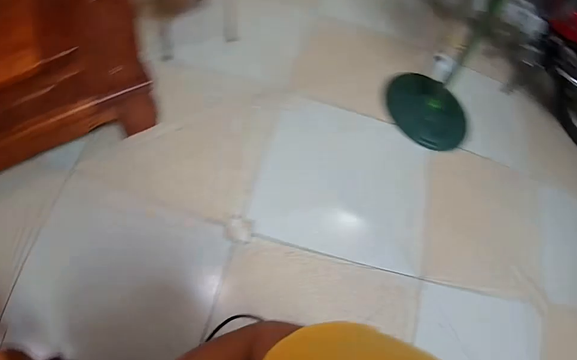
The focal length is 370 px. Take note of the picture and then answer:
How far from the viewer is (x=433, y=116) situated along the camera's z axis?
1.42 m

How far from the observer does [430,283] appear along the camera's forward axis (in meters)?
1.06

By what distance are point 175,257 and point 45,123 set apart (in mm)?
538

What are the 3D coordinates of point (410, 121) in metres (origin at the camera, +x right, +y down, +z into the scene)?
(0.481, -0.227, 1.379)

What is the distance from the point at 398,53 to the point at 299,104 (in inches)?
23.45

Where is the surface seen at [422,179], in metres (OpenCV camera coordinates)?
(0.483, 0.000, 1.265)

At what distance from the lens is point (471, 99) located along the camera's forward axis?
5.043ft

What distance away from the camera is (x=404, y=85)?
1437 millimetres

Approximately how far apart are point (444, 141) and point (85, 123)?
129.4cm

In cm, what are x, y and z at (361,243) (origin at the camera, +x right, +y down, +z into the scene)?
(22.2, 19.3, 110.1)

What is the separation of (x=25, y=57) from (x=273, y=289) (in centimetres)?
89.0

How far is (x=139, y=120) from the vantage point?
42.81 inches

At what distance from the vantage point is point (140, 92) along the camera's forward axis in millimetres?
1012

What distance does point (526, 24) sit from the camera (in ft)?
4.73

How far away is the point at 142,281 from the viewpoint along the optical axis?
89.0cm

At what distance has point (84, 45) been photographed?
0.76 meters
